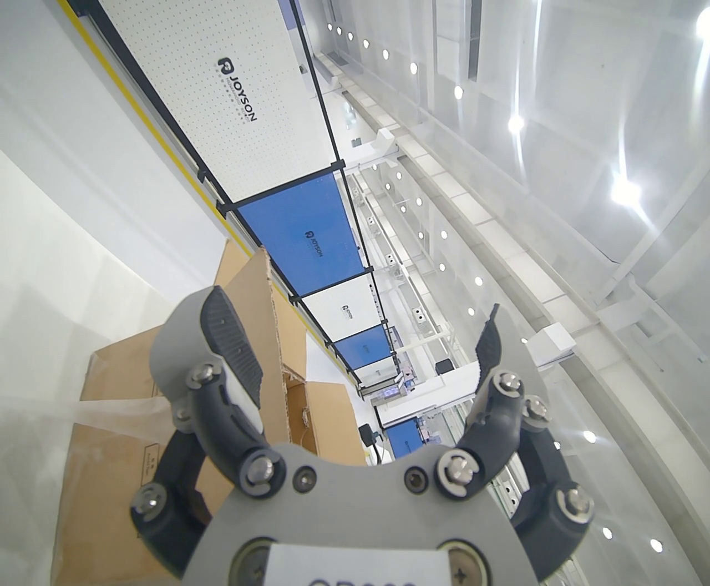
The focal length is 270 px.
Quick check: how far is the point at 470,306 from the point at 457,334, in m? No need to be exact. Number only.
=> 0.9
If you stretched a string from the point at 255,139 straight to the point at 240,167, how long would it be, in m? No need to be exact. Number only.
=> 0.3
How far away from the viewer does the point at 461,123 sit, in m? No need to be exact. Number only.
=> 5.9
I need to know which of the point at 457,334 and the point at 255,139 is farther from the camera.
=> point at 457,334
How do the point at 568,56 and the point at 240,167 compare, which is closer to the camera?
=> point at 240,167
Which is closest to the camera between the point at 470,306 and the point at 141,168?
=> point at 141,168
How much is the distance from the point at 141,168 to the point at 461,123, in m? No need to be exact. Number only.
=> 6.5
